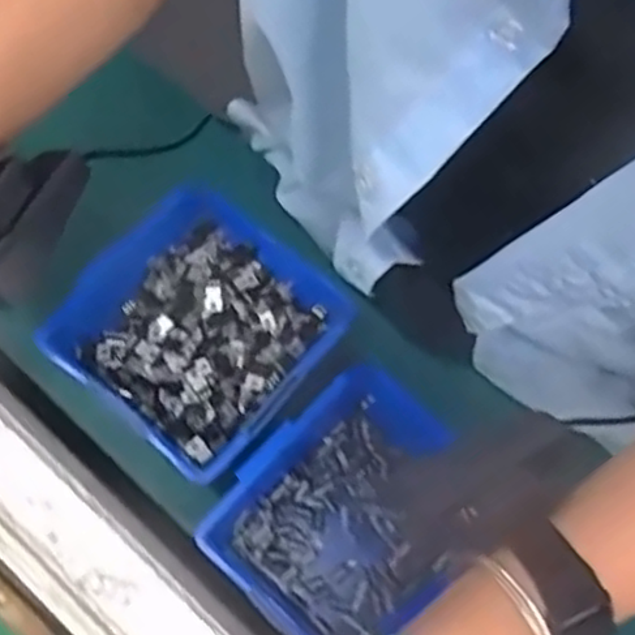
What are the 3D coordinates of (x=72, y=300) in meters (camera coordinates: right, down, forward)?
(-0.130, -0.009, 0.449)

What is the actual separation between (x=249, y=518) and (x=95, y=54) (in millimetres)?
251

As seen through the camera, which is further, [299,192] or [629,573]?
[299,192]

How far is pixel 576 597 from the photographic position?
1.479ft

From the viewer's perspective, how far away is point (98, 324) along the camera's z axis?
468 millimetres

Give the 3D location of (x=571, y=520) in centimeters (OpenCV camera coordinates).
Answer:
(10.2, 8.1, 34.9)

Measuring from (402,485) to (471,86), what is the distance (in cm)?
25.3

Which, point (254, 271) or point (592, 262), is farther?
point (254, 271)

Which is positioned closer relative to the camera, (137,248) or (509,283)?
(509,283)

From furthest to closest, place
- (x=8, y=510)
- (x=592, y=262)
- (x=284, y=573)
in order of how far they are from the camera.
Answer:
1. (x=284, y=573)
2. (x=8, y=510)
3. (x=592, y=262)

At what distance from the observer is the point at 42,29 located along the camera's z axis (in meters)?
0.366

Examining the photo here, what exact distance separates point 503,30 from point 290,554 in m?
0.300

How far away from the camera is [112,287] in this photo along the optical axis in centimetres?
46.5

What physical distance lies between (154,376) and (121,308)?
42 millimetres

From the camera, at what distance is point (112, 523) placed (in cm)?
36.2

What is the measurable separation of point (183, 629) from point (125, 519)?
52 millimetres

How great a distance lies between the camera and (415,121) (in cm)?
30.9

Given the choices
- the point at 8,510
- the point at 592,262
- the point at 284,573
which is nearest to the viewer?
the point at 592,262

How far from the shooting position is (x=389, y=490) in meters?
0.481

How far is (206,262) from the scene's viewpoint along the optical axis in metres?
0.489

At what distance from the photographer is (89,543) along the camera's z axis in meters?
0.357

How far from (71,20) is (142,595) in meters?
0.249

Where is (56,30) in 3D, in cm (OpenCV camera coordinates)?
(-11.4, -12.5, 36.9)
